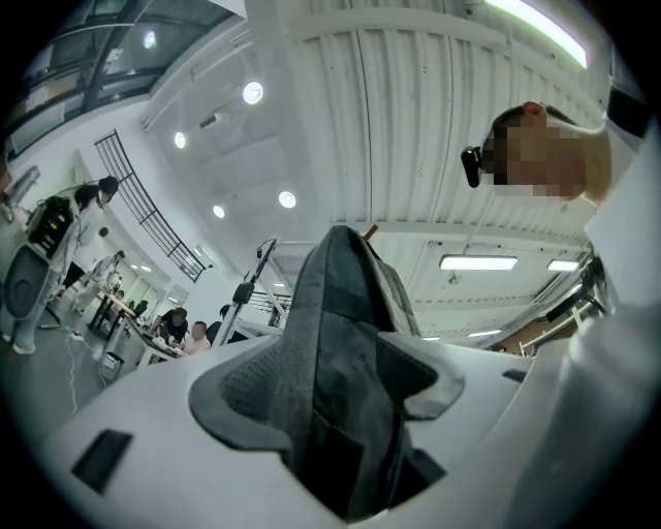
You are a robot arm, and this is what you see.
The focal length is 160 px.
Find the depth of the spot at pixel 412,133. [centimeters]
101.7
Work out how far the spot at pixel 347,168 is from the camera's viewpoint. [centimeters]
136.7
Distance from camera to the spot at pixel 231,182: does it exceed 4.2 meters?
No.
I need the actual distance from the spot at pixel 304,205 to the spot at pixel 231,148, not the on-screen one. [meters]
1.126
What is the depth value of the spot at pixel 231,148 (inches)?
54.5
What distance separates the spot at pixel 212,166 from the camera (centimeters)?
156.8
